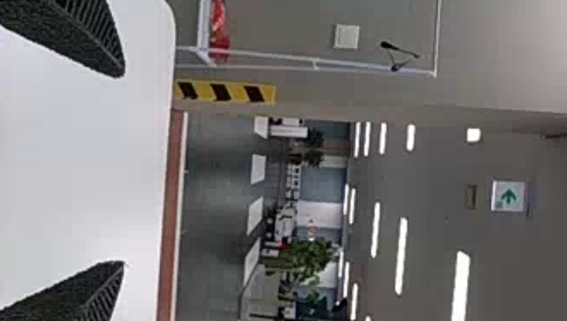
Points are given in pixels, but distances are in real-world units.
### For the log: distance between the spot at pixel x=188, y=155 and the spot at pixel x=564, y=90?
257.0 centimetres

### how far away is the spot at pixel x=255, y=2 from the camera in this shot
203.6 centimetres

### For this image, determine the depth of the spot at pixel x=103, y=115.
37.1 centimetres

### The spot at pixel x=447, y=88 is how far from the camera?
194.7 centimetres

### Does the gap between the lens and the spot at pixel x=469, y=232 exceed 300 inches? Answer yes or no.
no

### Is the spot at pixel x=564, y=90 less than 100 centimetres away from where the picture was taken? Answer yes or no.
no

